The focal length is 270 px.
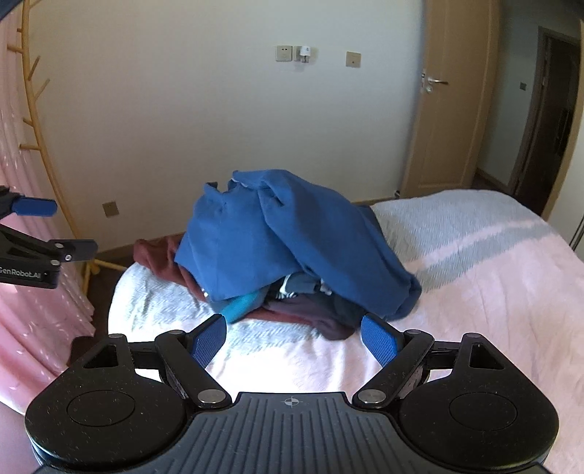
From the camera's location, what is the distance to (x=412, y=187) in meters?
1.775

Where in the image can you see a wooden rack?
(35, 122)

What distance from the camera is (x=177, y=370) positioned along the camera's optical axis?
67 mm

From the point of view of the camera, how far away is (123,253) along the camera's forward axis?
1.513 meters

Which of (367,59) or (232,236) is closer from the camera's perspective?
(232,236)

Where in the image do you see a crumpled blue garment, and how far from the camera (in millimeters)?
(285, 233), 462 millimeters

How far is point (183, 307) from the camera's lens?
527 mm

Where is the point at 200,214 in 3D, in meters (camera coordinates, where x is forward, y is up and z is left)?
(0.563, 0.079, 0.192)

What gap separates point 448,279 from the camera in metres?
0.573

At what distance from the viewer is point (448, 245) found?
0.648m

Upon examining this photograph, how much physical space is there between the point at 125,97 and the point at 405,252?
1408 millimetres

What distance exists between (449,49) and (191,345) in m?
2.039

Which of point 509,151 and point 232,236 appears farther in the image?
point 509,151

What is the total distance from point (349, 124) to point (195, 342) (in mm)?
1643

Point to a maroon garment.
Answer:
[156,255]

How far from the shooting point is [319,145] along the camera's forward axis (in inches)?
59.58

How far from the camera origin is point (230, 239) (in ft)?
1.630

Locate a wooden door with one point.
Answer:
(441,120)

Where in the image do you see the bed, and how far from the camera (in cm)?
(492, 263), 59.3 cm

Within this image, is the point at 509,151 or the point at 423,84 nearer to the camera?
the point at 423,84

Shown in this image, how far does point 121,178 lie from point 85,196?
0.885 feet

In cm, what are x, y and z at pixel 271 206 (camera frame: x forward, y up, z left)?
(48.8, 8.2, 3.2)
